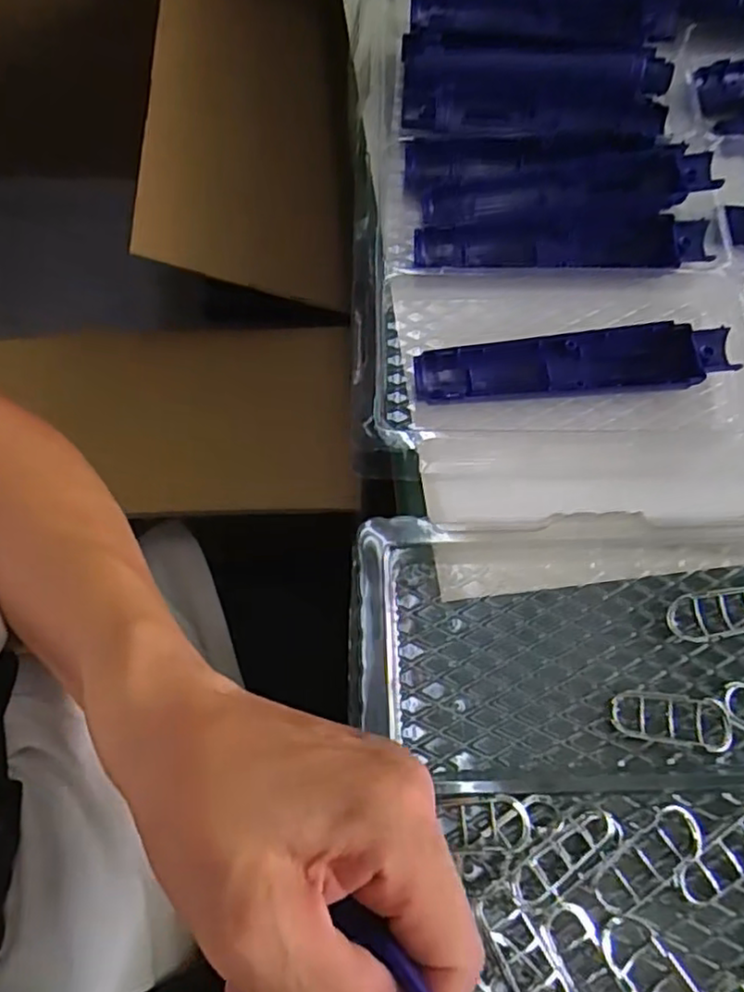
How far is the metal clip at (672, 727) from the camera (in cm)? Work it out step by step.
Edge pixels: (609, 709), (734, 730)
Physical span ≈ 5.7 cm
Span in the image = √((734 − 609)² + (730 − 709)²) = 127 px
Focal length ≈ 660 px
Depth = focal length × physical span ÷ span in the image = 660 × 5.7 ÷ 127 = 29.6 cm
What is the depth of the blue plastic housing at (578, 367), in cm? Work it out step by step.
Edge pixels: (413, 375), (726, 350)
Physical span ≈ 17.0 cm
Span in the image = √((726 − 413)² + (375 − 350)²) = 314 px
Depth = focal length × physical span ÷ span in the image = 660 × 17.0 ÷ 314 = 35.7 cm
